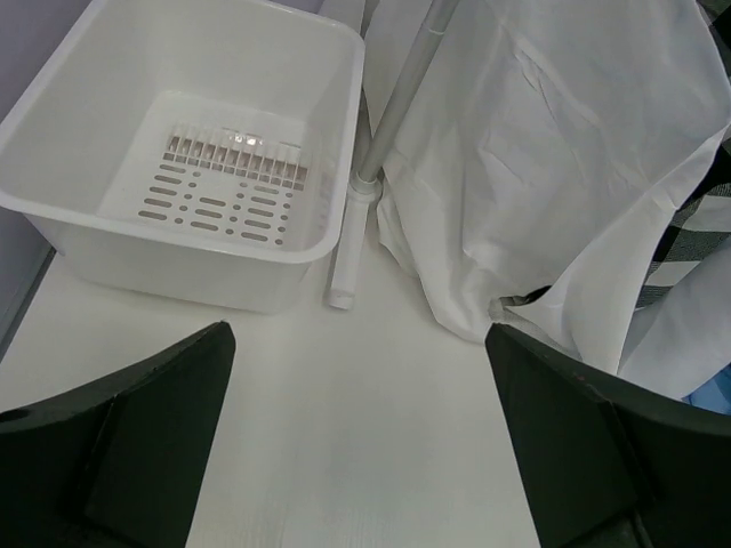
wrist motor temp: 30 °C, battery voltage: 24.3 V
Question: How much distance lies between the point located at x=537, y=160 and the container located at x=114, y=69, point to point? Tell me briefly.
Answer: Just about 17.9 inches.

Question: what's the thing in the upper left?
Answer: It's a white plastic basket with slots and holes in the bottom.

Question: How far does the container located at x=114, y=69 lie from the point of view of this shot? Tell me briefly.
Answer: Approximately 18.9 inches.

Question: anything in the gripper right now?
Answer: No, the jaws are open with nothing between them.

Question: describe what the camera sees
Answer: An open black gripper over a white surface, with a white plastic basket, a white pole frame and hanging fabric, some of it black-and-white checked.

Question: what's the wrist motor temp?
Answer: 30 °C

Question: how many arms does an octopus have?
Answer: An octopus has eight arms.

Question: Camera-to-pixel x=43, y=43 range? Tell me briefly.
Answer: I'd estimate 18.1 inches.

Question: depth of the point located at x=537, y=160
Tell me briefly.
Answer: Roughly 16.1 inches.

